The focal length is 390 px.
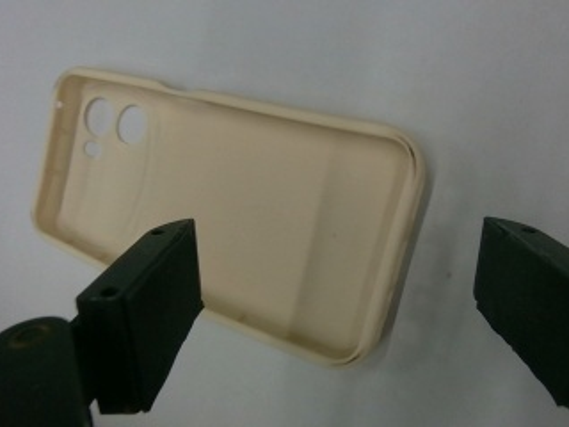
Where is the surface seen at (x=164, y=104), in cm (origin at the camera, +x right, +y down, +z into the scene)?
(-5.2, -4.8, 17.2)

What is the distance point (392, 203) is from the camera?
131mm

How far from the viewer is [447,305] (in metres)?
0.123

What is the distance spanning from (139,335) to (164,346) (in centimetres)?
1.2

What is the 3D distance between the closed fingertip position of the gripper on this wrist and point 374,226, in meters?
0.026

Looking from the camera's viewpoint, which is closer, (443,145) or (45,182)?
(443,145)

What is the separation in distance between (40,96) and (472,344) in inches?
9.16

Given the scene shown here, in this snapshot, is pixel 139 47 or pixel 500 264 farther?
pixel 139 47

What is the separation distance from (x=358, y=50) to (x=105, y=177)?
0.129m

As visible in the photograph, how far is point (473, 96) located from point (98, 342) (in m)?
0.121

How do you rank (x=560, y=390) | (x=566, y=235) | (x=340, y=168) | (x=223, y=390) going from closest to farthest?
(x=560, y=390), (x=566, y=235), (x=340, y=168), (x=223, y=390)

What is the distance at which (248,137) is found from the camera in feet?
0.508

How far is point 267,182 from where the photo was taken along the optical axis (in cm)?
15.1

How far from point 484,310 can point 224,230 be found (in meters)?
0.102

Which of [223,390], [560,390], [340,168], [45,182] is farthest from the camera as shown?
[45,182]

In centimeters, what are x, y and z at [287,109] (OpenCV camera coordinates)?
(0.1, -3.9, 14.6)

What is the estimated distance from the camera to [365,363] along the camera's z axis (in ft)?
0.441

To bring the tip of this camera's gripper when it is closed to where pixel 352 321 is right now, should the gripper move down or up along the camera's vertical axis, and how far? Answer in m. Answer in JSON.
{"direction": "down", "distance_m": 0.031}

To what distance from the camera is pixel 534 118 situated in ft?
0.367

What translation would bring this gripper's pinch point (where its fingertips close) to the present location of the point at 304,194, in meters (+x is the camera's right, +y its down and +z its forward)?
(-0.008, -0.015, 0.032)

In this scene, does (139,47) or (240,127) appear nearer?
(240,127)

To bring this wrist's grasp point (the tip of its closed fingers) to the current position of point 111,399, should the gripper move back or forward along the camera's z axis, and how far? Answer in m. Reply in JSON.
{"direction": "back", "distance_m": 0.043}

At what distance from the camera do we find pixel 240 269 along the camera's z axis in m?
0.156

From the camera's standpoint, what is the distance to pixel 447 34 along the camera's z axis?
4.82 inches

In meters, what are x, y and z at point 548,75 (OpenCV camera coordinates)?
(0.079, -0.041, 0.110)

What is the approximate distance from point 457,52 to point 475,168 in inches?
1.49

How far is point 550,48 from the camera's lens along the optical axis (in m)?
0.110
